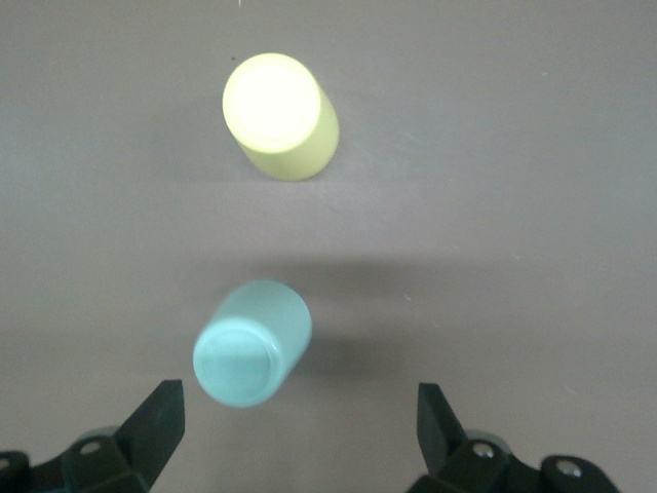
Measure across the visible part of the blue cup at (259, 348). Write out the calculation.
Actual size ~ 5.4 cm
Edge pixels: (214, 316), (290, 370)
Size in the image = sqrt((290 - 214)**2 + (370 - 316)**2) = 93 px
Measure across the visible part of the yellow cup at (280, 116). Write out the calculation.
Actual size ~ 5.6 cm
Edge pixels: (240, 144), (321, 89)
Size in the image = sqrt((321 - 240)**2 + (144 - 89)**2) = 98 px
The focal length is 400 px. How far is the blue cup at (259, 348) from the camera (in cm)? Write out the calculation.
Depth = focal length * actual size / size in the image = 400 * 5.4 / 93 = 23.2 cm
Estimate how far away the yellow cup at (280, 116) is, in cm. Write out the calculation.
Depth = focal length * actual size / size in the image = 400 * 5.6 / 98 = 22.9 cm
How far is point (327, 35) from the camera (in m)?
0.297
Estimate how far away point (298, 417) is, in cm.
32.5
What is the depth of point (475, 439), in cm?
11.0
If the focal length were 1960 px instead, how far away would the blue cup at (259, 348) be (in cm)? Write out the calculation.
Depth = focal length * actual size / size in the image = 1960 * 5.4 / 93 = 113.8 cm
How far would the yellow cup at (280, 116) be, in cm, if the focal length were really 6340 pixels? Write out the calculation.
Depth = focal length * actual size / size in the image = 6340 * 5.6 / 98 = 362.3 cm
